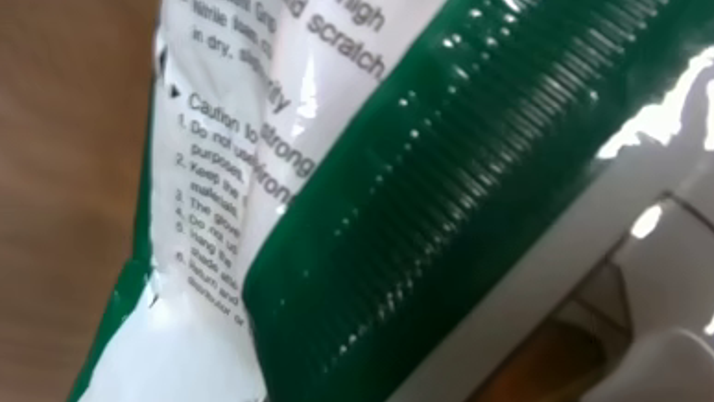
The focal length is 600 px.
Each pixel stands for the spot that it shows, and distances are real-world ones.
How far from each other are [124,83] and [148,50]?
27 mm

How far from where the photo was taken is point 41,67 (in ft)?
1.198

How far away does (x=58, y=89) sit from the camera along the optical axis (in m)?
0.367

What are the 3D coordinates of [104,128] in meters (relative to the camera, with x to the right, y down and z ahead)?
(-0.158, -0.045, 0.373)

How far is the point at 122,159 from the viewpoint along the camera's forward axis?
0.374m

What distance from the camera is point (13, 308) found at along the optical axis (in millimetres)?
350

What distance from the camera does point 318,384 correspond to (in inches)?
3.09

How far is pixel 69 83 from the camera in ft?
1.210

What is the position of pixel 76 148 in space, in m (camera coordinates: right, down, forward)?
(-0.172, -0.032, 0.367)

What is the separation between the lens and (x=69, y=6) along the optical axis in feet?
1.222

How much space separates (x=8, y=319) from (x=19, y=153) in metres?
0.099

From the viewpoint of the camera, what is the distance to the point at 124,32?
381mm

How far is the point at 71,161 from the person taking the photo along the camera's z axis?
365 millimetres

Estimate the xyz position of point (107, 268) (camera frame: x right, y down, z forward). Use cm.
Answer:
(-15.3, 4.1, 36.7)

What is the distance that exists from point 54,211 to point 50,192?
0.45 inches
